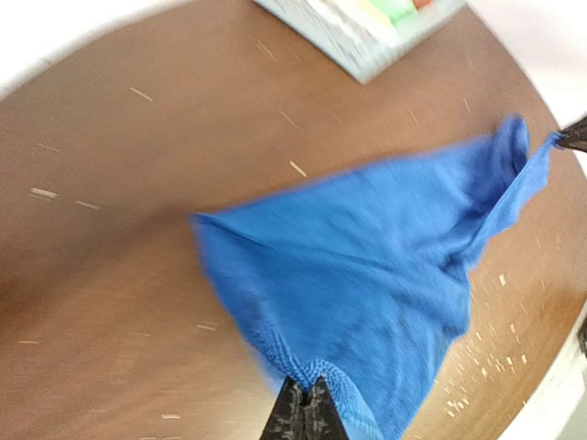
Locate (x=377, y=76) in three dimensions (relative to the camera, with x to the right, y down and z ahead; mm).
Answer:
(93, -186, 337)

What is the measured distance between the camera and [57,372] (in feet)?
0.663

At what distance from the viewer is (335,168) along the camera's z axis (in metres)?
0.298

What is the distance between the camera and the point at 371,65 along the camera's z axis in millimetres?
292

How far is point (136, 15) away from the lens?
0.293 m

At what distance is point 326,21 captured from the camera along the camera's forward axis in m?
0.278

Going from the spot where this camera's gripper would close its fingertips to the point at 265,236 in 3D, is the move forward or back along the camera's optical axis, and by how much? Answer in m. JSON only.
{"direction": "forward", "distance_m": 0.174}

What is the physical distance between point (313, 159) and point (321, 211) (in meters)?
0.053

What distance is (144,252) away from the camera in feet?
0.803

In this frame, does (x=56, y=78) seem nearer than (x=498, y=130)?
Yes

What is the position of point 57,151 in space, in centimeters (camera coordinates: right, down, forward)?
(-24.9, -7.9, 24.1)

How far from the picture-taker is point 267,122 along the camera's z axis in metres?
0.293

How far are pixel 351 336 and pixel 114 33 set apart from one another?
436mm

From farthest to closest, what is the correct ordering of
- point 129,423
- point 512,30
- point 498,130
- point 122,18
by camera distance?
point 512,30 > point 498,130 > point 122,18 > point 129,423

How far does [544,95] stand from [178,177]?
2.128 feet

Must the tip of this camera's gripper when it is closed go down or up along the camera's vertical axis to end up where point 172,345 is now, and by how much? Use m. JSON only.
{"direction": "down", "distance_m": 0.045}

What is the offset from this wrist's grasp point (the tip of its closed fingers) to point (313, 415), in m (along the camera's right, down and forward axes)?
(0.002, -0.001, -0.017)

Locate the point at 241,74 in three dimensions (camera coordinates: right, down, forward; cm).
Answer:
(-6.4, -16.6, 29.9)

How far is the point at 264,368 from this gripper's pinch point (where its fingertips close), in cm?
17.0

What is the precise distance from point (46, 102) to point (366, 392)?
456 mm

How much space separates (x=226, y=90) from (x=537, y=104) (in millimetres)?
531

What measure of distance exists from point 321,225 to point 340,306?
74 millimetres

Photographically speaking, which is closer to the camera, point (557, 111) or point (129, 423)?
point (129, 423)

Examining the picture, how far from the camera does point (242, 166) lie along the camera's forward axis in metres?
0.279

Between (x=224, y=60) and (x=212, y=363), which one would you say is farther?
(x=224, y=60)

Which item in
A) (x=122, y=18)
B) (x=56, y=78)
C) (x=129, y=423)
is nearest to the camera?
(x=129, y=423)

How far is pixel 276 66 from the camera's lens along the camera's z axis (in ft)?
1.019
